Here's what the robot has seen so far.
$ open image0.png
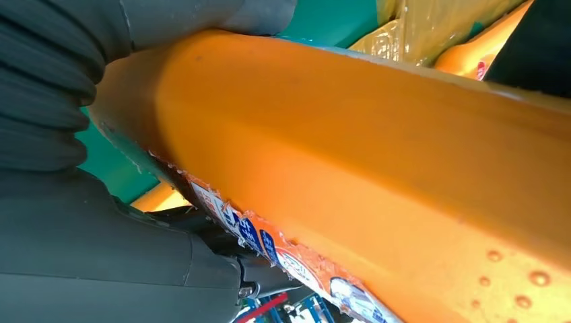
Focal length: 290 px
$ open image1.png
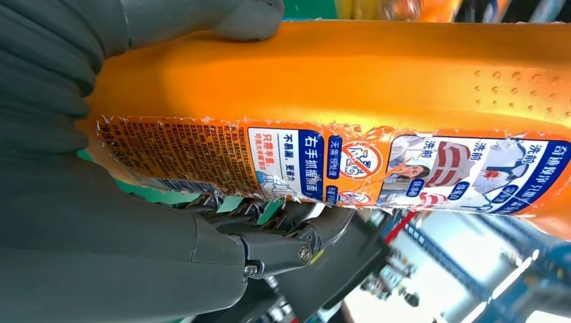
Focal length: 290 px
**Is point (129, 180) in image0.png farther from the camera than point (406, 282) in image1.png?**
nope

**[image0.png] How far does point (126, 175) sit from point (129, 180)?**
1.1 cm

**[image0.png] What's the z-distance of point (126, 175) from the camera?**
34.7 cm

